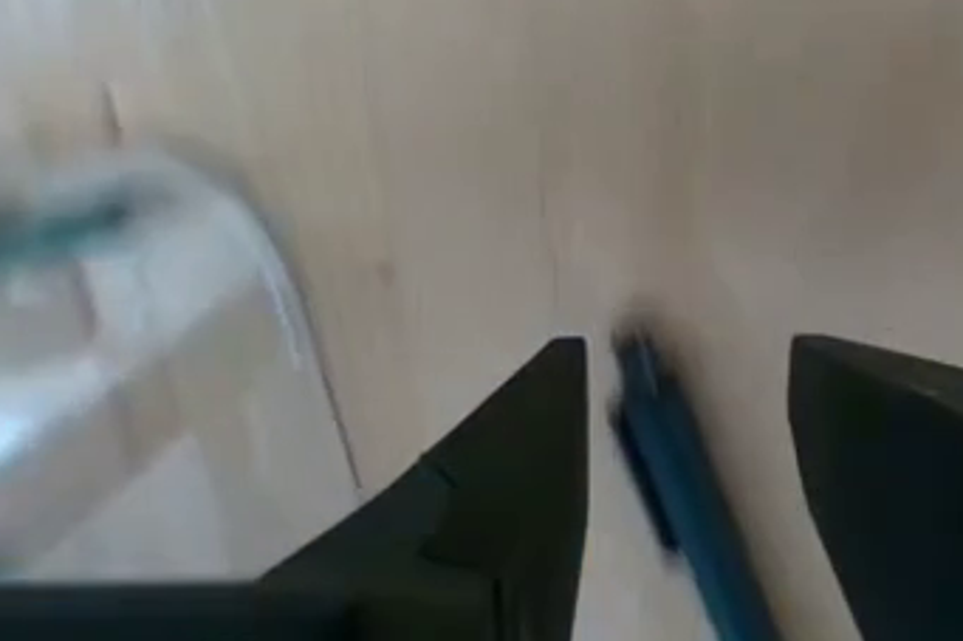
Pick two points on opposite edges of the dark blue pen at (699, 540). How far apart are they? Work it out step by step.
Actual size ≈ 1.2 cm
Edges: (670, 552), (738, 526)
Apparent size = √((738 − 670)² + (552 − 526)²) = 73 px
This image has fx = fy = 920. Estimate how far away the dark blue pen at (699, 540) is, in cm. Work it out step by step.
Distance = focal length × actual size / apparent size = 920 × 1.2 / 73 = 15.1 cm
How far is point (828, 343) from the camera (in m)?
0.098
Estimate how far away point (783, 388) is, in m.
0.137
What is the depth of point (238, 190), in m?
0.148
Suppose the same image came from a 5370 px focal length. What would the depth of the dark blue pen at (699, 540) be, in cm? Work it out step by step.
Distance = focal length × actual size / apparent size = 5370 × 1.2 / 73 = 88.3 cm
